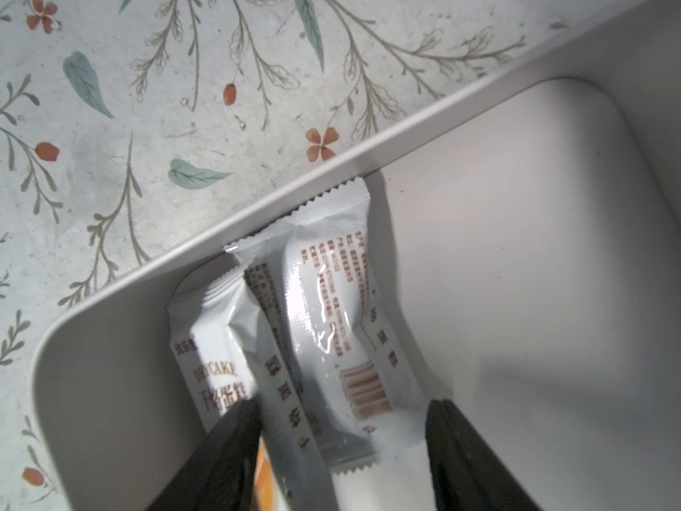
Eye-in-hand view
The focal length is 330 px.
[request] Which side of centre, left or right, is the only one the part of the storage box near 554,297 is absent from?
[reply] left
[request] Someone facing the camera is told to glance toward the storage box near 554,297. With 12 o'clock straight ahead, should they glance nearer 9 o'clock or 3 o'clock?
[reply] 9 o'clock
